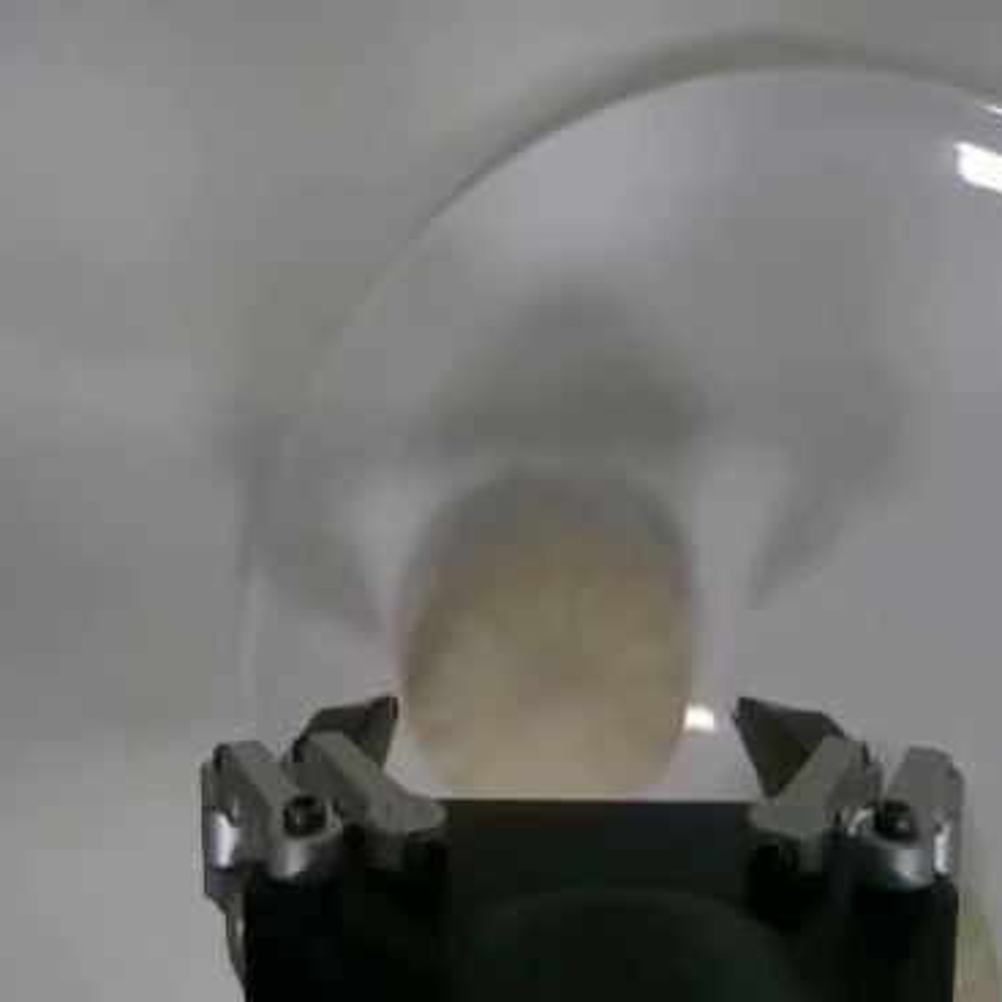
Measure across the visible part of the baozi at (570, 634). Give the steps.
Physical span ≈ 8.6 cm
Edge pixels: (398, 634), (692, 634)
Span in the image = 692 - 398 = 294 px
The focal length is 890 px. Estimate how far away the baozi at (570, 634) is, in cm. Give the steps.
Distance from the camera = focal length * physical span / span in the image = 890 * 8.6 / 294 = 26.0 cm
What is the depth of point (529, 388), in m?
0.256
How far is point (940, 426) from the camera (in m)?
0.266
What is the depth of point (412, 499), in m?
0.253
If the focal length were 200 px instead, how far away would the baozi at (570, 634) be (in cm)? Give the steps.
Distance from the camera = focal length * physical span / span in the image = 200 * 8.6 / 294 = 5.9 cm
